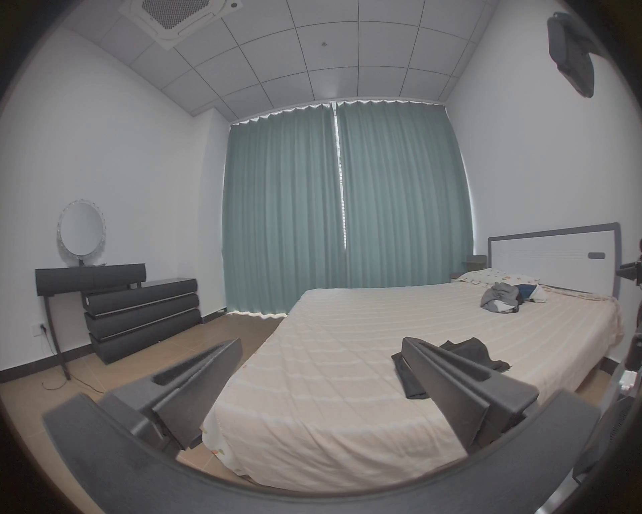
1. Where along the depth axis is point 215,242, counting from the camera?
1. 6.33 m
2. 2.07 m
3. 4.36 m
4. 3.01 m
2
2. What depth would a depth sensor at the camera report for point 327,232?
1. 2.02 m
2. 1.11 m
1
3. Let me know how far beyond point 242,384 point 284,130 sits along the viewing direction.
1. 1.71 m
2. 1.13 m
3. 0.75 m
1
4. depth from camera for point 227,118
1. 1.17 m
2. 2.06 m
2
5. Camera distance of point 343,265?
1. 2.00 m
2. 1.22 m
1
6. How far is point 310,249 from where the picture was taken?
1. 4.03 m
2. 2.06 m
2
7. Please compute the straight-line distance between point 310,249 and point 327,232.
1. 0.28 m
2. 0.41 m
1
